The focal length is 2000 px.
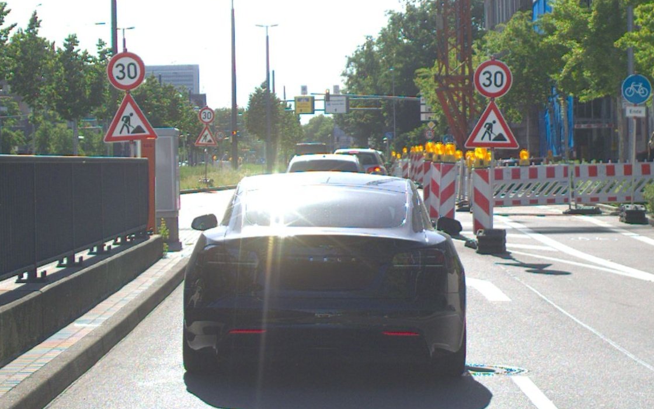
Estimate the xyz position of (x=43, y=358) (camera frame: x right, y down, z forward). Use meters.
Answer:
(-1.96, 1.06, 13.90)

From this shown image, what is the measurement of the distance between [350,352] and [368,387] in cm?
82

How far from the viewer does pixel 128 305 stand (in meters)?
18.6

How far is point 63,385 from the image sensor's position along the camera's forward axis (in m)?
12.2

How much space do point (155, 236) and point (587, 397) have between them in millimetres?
12501

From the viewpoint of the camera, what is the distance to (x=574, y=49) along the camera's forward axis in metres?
60.5

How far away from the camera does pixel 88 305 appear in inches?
667

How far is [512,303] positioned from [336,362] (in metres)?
8.56

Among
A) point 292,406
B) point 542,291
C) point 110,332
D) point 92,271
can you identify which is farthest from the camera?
point 542,291

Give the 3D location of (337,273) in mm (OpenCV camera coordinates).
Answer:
(69, 446, 13050)

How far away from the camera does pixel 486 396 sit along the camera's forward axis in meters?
13.3

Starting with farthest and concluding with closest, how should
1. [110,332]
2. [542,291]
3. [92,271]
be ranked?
[542,291] > [92,271] > [110,332]

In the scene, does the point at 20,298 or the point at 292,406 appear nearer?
the point at 292,406

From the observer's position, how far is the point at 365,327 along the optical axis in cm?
1283

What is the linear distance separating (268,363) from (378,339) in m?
0.75

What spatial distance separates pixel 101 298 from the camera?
17.6 metres

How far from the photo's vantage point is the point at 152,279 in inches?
873

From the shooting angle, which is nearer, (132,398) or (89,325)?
(132,398)

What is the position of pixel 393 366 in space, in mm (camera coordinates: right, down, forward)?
(433, 1045, 13008)

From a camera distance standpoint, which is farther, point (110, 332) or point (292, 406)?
point (110, 332)

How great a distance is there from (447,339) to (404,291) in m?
0.42

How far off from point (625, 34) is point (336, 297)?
37421 millimetres

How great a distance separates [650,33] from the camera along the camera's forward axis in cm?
4745
